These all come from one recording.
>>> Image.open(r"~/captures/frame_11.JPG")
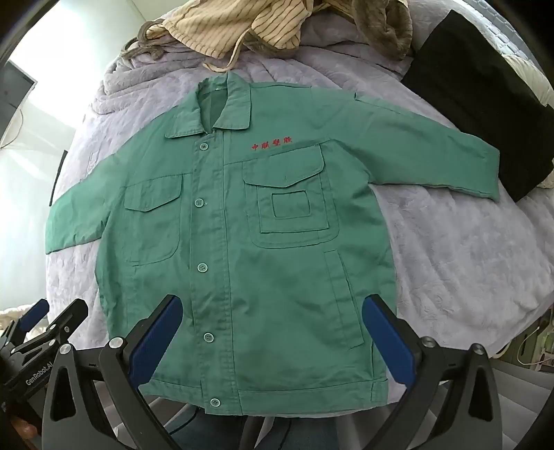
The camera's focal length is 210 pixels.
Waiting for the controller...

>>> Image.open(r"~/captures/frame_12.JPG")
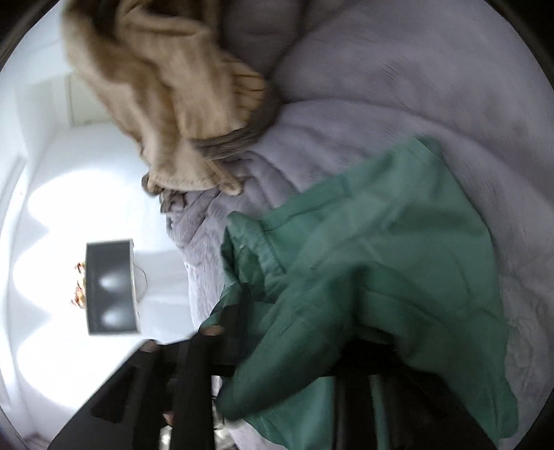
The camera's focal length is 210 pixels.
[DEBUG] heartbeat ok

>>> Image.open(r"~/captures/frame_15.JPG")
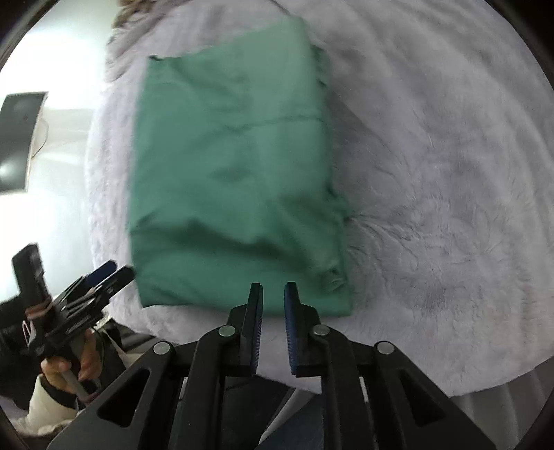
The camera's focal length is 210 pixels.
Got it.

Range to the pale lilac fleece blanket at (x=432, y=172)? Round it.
About 0.11 metres.
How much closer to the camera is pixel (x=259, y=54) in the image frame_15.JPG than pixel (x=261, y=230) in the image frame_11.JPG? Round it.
0.17 metres.
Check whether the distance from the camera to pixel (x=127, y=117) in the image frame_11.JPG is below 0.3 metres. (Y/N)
N.
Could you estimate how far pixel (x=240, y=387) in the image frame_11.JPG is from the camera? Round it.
About 0.24 metres.
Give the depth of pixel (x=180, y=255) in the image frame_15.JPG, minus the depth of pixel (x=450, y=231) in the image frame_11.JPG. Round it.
-0.09 metres.
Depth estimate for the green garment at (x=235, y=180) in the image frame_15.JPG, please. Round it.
About 0.14 metres.
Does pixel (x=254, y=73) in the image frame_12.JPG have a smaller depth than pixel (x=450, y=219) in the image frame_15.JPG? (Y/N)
N.
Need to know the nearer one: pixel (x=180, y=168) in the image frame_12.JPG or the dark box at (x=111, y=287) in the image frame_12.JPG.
Pixel (x=180, y=168) in the image frame_12.JPG.
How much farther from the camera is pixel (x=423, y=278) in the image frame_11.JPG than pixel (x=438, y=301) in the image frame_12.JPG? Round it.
0.16 metres.
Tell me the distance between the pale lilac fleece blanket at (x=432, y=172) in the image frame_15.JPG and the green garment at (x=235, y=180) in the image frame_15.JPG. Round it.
About 0.13 metres.
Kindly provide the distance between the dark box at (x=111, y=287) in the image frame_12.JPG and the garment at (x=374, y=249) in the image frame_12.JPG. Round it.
About 1.60 metres.
